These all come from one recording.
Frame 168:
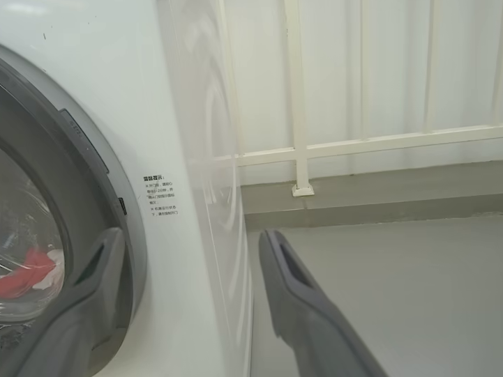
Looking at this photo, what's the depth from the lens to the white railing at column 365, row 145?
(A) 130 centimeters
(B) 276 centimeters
A
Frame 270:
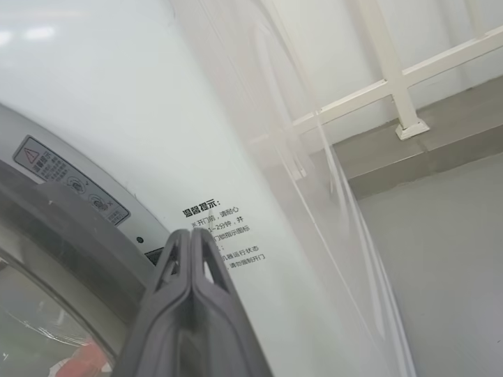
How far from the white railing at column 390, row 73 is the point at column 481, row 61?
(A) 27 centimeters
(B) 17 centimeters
A
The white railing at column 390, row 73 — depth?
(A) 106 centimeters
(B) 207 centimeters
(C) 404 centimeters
A
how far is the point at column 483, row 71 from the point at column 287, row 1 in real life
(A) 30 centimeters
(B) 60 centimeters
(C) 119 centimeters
B
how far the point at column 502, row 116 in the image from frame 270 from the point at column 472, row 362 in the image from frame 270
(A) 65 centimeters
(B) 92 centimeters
A
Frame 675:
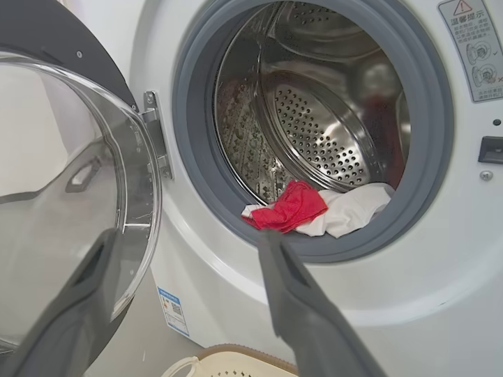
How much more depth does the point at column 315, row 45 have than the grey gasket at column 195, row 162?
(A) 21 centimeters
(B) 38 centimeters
A
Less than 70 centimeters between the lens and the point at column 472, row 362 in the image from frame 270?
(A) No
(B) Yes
B
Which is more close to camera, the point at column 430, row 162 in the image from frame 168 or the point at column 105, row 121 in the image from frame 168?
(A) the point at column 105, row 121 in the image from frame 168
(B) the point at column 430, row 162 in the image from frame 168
A
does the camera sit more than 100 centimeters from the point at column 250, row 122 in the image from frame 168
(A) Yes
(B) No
A
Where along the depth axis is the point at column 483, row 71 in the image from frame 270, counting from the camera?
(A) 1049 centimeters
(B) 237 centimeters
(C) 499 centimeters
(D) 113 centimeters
D
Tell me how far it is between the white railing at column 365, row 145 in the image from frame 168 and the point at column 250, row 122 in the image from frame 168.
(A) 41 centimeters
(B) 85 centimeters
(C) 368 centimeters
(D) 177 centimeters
A
